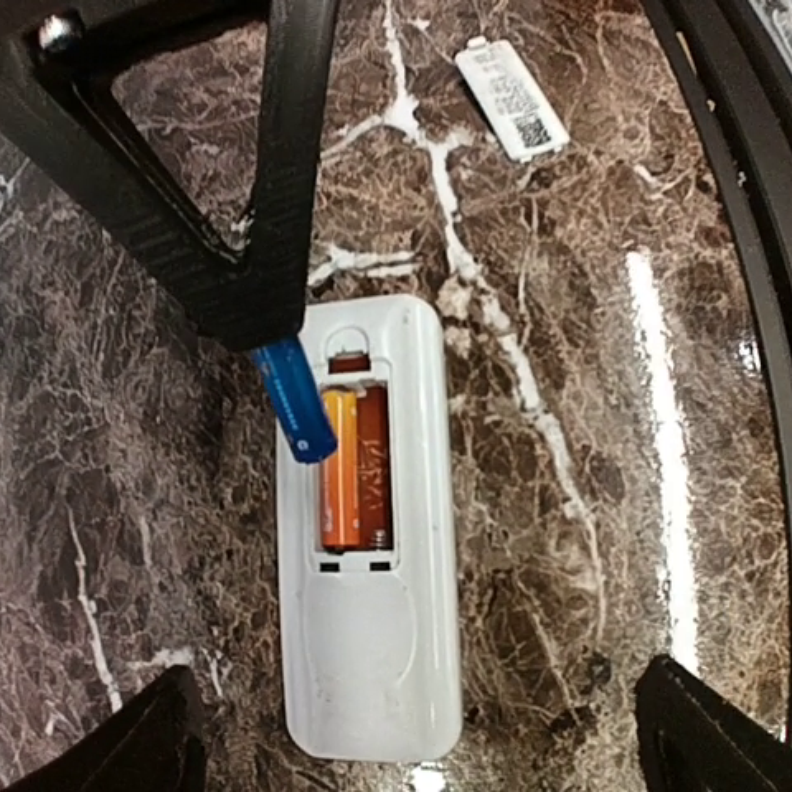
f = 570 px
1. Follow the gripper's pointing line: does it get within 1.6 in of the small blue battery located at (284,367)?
No.
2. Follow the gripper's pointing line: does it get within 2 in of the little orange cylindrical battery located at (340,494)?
Yes.
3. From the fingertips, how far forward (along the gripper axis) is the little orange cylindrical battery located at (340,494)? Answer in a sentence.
In the pointing direction, the distance still to close between the jaws and the little orange cylindrical battery located at (340,494) is 6.2 cm.
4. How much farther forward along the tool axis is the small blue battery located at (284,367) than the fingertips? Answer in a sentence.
The along-axis distance from the fingertips to the small blue battery located at (284,367) works out to 3.8 cm.
